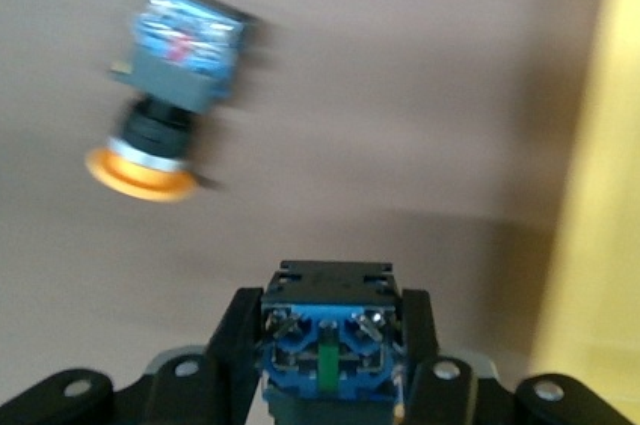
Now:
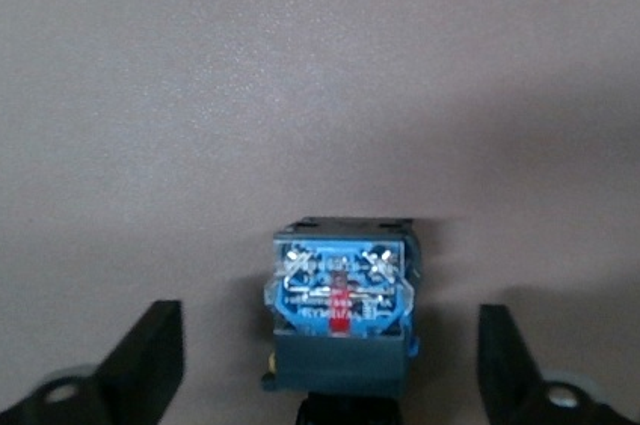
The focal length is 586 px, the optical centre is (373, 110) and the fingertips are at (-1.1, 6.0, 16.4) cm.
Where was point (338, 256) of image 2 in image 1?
[193, 15]
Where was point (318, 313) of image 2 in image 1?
[165, 45]
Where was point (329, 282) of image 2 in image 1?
[180, 28]
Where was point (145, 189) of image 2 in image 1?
out of view
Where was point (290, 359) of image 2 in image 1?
[134, 66]
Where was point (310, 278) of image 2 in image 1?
[167, 21]
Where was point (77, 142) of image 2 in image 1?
out of view
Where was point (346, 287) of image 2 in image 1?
[190, 36]
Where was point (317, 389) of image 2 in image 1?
[149, 90]
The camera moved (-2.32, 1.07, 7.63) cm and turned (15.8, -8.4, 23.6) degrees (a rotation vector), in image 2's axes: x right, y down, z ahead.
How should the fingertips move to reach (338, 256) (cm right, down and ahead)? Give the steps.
Match in image 1: (193, 15)
Lens distortion: small
Without the rotation = (193, 15) rotated by (-15.8, 8.4, -23.6) degrees = (291, 235)
Shift in x = 291 - 338 = -47 px
Pixels from centre = 291 - 373 = -82 px
Depth = (focal length × move right - pixels from centre × move ahead) / shift = (586 × (-2.32) - (-82) × 7.63) / (-47) = (-1359.52 - (-625.66)) / (-47) = -733.86 / (-47) = 15.6 cm
Right of the camera = (x - centre x) × depth / focal length = (338 - 373) × 15.6 / 586 = -0.9 cm
Down from the camera = (y - centre y) × depth / focal length = (256 - 110) × 15.6 / 586 = 3.9 cm
Offset = (right, down, depth) - fingertips = (-0.9, 3.9, 15.6) - (-1.1, 6.0, 16.4) = (0.2, -2.1, -0.8) cm
Between the fingers? no
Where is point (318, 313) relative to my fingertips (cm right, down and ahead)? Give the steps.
Match in image 1: (165, 45)
Lens distortion: small
Without the rotation = (165, 45) rotated by (-15.8, 8.4, -23.6) degrees = (276, 274)
Shift in x = 276 - 318 = -42 px
Pixels from centre = 276 - 373 = -97 px
Depth = (focal length × move right - pixels from centre × move ahead) / shift = (586 × (-2.32) - (-97) × 7.63) / (-42) = (-1359.52 - (-740.11)) / (-42) = -619.41 / (-42) = 14.7 cm
Right of the camera = (x - centre x) × depth / focal length = (318 - 373) × 14.7 / 586 = -1.4 cm
Down from the camera = (y - centre y) × depth / focal length = (313 - 110) × 14.7 / 586 = 5.1 cm
Offset = (right, down, depth) - fingertips = (-1.4, 5.1, 14.7) - (-1.1, 6.0, 16.4) = (-0.3, -0.9, -1.7) cm
Between the fingers? yes
